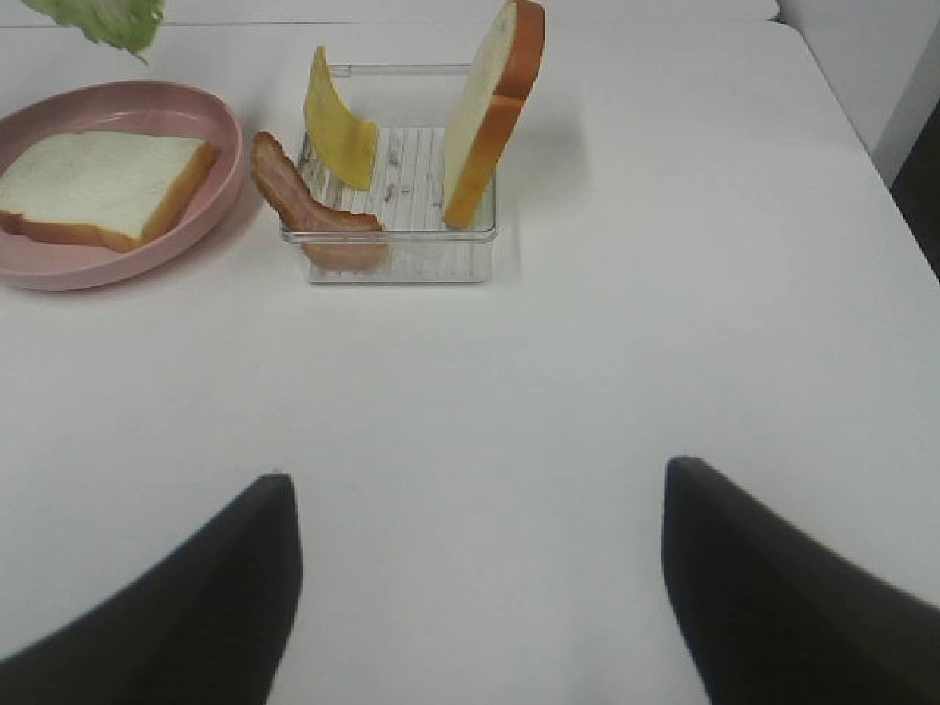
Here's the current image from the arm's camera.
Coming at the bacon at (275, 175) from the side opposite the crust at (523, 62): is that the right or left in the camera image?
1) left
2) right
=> 1
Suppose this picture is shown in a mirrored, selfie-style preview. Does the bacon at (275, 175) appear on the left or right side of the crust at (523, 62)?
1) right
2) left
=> 1
